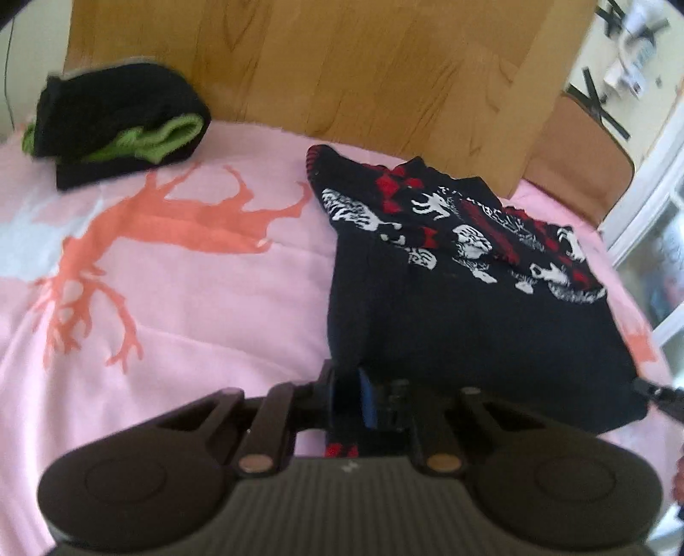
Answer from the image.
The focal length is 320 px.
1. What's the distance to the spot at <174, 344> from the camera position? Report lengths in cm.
14.7 centimeters
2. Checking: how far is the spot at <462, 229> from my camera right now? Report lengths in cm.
28.6 centimeters
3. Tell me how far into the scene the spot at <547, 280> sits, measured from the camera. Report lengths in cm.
29.9 centimeters
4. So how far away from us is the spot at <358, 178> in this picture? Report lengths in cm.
28.6 centimeters
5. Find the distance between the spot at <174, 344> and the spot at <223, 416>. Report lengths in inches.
3.7 inches
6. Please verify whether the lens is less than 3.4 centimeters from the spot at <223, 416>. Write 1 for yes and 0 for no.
0
